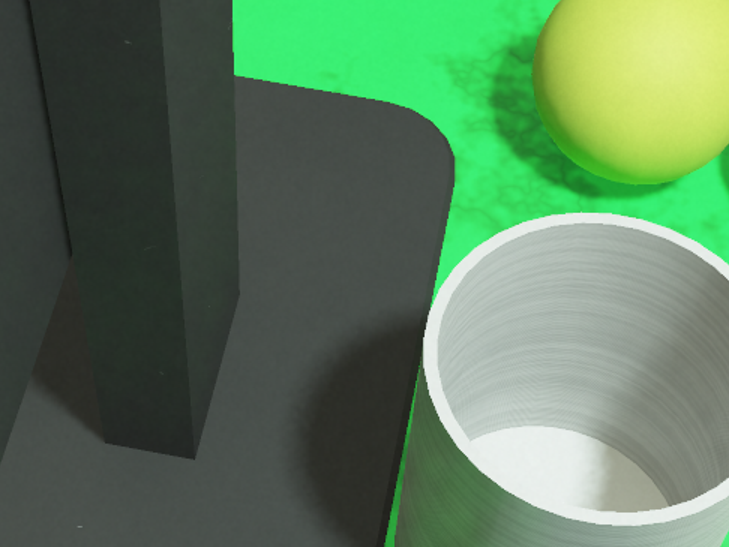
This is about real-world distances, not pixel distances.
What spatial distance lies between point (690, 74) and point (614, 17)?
0.03 m

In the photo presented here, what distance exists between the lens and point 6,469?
1.467 ft

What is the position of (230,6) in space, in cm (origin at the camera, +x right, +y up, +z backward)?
(-3.0, 6.0, -38.2)

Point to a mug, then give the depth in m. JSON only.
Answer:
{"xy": [597, 420], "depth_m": 0.460}

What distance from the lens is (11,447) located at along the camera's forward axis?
0.45 metres

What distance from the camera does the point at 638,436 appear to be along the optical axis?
45.4cm

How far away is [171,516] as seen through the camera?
44.2 centimetres

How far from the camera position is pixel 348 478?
0.45m

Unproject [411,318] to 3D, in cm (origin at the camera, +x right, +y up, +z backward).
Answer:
(1.4, -1.3, -48.1)

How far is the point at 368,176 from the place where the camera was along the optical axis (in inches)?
20.06

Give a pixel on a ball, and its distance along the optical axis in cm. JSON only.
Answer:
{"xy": [644, 72], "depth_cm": 47.4}

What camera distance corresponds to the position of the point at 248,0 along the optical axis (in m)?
0.56

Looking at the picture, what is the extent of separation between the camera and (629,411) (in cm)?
44.9
